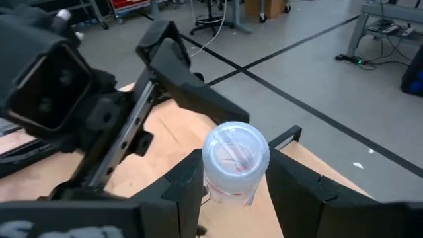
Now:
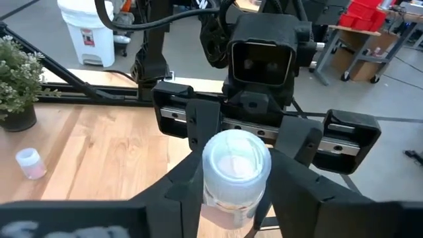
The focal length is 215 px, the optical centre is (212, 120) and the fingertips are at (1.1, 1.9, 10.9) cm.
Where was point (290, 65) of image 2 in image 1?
[77, 56]
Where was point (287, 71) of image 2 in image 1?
[82, 64]
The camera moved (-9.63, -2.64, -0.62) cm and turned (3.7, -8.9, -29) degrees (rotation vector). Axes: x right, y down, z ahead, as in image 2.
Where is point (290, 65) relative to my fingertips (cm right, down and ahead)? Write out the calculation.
Same point in image 1: (77, 56)
Lens distortion: small
Corrected for the turn = (77, 56) rotated by (-3.7, 8.9, 29) degrees = (160, 30)
Shift in x = 160 − 290 = -130 px
Pixels from centre = 160 − 212 = -52 px
Depth = (focal length × move right − pixels from centre × move ahead) ÷ shift = (215 × (-9.63) − (-52) × (-0.62)) ÷ (-130) = (-2070.45 − 32.24) ÷ (-130) = -2102.69 ÷ (-130) = 16.2 cm
Right of the camera = (x − centre x) × depth ÷ focal length = (290 − 212) × 16.2 ÷ 215 = 5.9 cm
Down from the camera = (y − centre y) × depth ÷ focal length = (65 − 120) × 16.2 ÷ 215 = -4.1 cm
From the fingertips = (right, down, depth) − fingertips = (5.9, -4.1, 16.2) − (1.1, 1.9, 10.9) = (4.8, -6.0, 5.3) cm
Would the fingertips close on that exact spot? no
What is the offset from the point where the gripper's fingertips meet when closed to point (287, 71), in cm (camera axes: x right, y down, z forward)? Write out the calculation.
Same point in image 1: (82, 64)
Lens distortion: small
Corrected for the turn = (82, 64) rotated by (-3.7, 8.9, 29) degrees = (160, 38)
Shift in x = 160 − 287 = -127 px
Pixels from centre = 160 − 212 = -52 px
Depth = (focal length × move right − pixels from centre × move ahead) ÷ shift = (215 × (-9.63) − (-52) × (-0.62)) ÷ (-127) = (-2070.45 − 32.24) ÷ (-127) = -2102.69 ÷ (-127) = 16.6 cm
Right of the camera = (x − centre x) × depth ÷ focal length = (287 − 212) × 16.6 ÷ 215 = 5.8 cm
Down from the camera = (y − centre y) × depth ÷ focal length = (71 − 120) × 16.6 ÷ 215 = -3.8 cm
From the fingertips = (right, down, depth) − fingertips = (5.8, -3.8, 16.6) − (1.1, 1.9, 10.9) = (4.7, -5.7, 5.7) cm
Would the fingertips close on that exact spot? no
